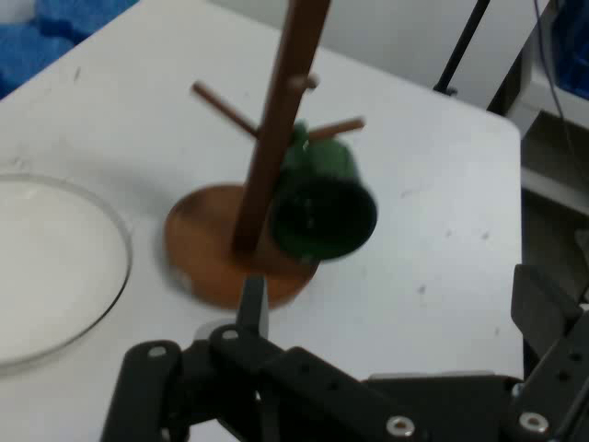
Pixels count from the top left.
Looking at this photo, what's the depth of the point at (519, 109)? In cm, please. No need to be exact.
114 centimetres
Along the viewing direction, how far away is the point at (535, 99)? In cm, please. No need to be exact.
112 centimetres
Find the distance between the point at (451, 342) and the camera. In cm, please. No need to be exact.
52 centimetres
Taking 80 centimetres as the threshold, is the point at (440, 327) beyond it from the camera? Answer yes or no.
no
